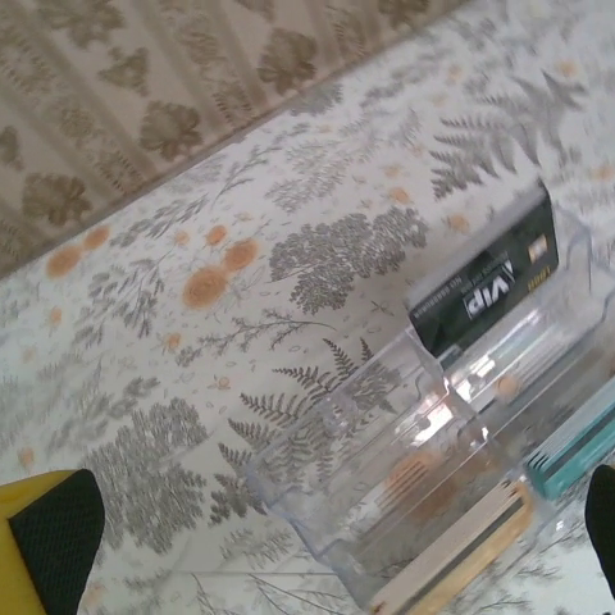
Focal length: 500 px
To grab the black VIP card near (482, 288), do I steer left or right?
right
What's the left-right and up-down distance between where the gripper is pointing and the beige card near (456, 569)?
right by 0.057 m / down by 0.142 m
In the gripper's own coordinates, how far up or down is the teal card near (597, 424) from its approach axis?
down by 0.083 m
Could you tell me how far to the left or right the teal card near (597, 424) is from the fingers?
right by 0.126 m
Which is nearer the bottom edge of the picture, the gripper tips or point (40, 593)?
point (40, 593)
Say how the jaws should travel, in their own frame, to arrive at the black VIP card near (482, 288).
right by 0.068 m / down by 0.023 m / forward by 0.147 m
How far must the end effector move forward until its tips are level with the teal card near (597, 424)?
about 0.122 m
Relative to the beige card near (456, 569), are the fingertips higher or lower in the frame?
higher
